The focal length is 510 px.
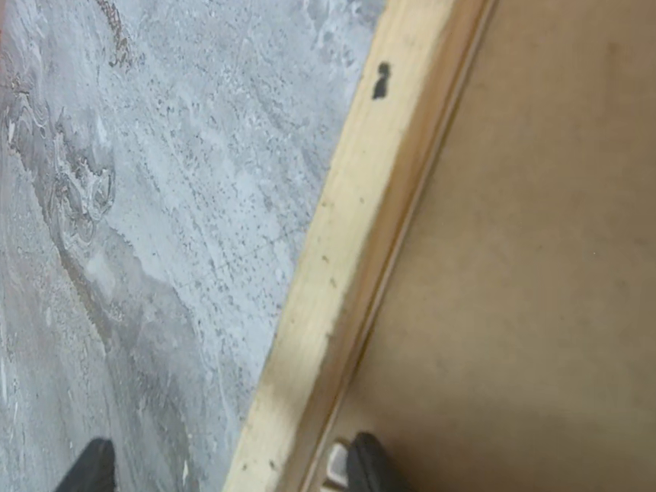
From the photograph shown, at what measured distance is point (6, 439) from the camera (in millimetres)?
332

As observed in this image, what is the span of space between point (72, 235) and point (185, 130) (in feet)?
0.397

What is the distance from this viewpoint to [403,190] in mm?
93

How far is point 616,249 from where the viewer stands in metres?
0.076

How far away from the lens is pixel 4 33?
397 millimetres

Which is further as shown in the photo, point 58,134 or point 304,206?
point 58,134

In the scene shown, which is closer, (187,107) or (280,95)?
(280,95)

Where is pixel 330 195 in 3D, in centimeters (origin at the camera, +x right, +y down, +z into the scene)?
(0.0, -0.9, 9.9)

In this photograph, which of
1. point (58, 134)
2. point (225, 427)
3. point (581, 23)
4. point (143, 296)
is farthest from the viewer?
point (58, 134)

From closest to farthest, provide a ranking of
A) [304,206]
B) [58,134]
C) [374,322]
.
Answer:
1. [374,322]
2. [304,206]
3. [58,134]

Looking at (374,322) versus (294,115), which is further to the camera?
(294,115)

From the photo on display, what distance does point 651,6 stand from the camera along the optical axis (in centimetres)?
7.1

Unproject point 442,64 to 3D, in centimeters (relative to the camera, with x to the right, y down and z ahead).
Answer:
(1.8, -2.8, 8.5)

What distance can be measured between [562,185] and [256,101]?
3.67 inches

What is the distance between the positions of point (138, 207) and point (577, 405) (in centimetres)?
16.7

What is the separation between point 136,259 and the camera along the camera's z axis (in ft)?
0.659

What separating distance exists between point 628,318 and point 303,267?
0.168 ft

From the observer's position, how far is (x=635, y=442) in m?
0.077

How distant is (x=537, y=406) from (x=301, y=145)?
77 mm

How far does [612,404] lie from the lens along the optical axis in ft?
0.257

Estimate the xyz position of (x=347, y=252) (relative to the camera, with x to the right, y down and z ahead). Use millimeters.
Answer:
(3, 1, 96)

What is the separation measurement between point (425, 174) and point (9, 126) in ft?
1.307

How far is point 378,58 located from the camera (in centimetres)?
9.1
